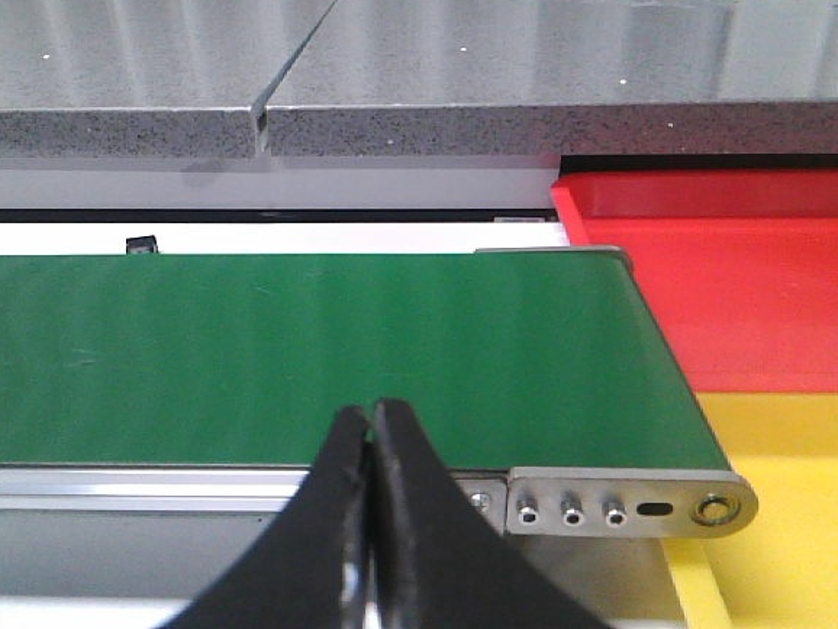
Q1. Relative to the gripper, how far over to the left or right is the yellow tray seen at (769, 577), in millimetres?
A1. Roughly 150 mm right.

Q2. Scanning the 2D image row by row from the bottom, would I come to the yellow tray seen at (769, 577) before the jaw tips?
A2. Yes.

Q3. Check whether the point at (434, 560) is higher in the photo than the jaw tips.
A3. No.

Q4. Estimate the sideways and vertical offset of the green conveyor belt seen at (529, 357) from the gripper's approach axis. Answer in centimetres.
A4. Move the gripper 6.2 cm right and 6.8 cm down.

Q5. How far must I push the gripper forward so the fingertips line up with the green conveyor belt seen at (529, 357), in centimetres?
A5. Approximately 16.5 cm.

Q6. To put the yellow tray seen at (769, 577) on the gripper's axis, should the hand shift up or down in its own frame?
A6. In gripper coordinates, the vertical direction toward the yellow tray seen at (769, 577) is down.

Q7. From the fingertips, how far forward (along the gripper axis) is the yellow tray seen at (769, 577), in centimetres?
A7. Something like 12.0 cm.

